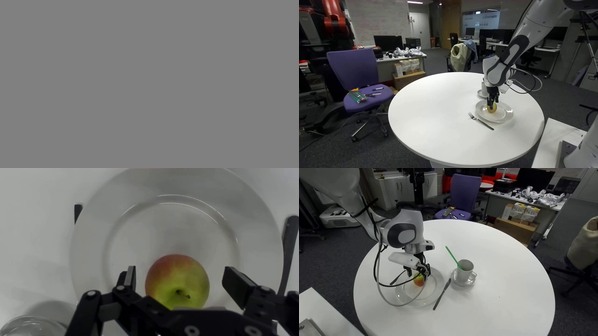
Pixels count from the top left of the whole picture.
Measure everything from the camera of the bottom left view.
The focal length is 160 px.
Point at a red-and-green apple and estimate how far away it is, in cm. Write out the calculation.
Position in the image: (177, 273)
Endpoints: (144, 283), (208, 280)
Size in pixels = sqrt((208 - 144)^2 + (283 - 280)^2) = 64 px
Physical size ≈ 6.4 cm
Distance from the camera = focal length * physical size / size in pixels = 160 * 6.4 / 64 = 16.0 cm
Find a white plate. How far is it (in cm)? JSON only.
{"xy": [182, 182], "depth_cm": 19.7}
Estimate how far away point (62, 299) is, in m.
0.247
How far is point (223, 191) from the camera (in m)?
0.194
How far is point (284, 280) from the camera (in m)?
0.207
